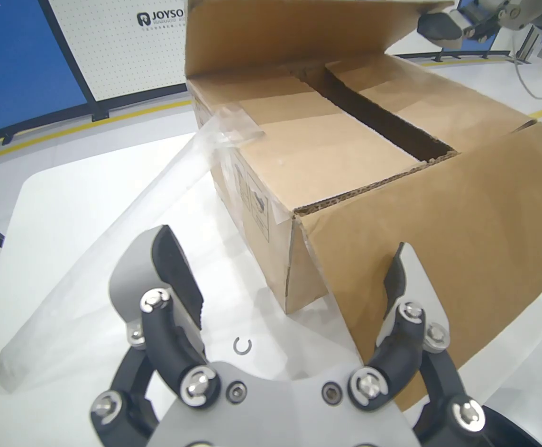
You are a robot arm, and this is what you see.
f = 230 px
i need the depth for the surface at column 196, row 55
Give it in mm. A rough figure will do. Around 228 mm.
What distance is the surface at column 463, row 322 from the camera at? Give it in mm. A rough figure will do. Around 127 mm.
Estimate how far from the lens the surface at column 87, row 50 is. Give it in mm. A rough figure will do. Around 1690 mm.
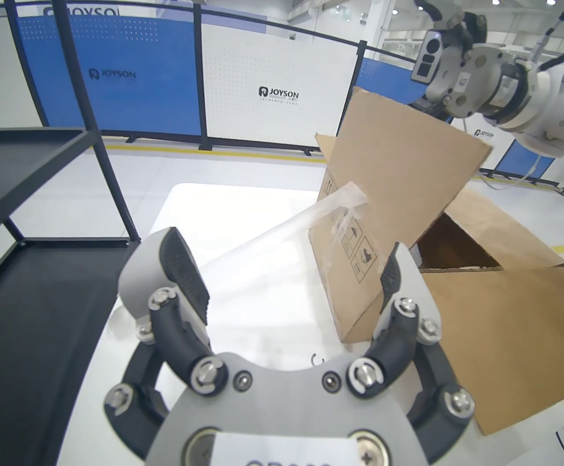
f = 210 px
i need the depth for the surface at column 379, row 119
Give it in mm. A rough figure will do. Around 223 mm.
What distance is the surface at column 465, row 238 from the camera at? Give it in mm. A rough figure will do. Around 314 mm.
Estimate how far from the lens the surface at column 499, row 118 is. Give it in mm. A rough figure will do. Around 220 mm.
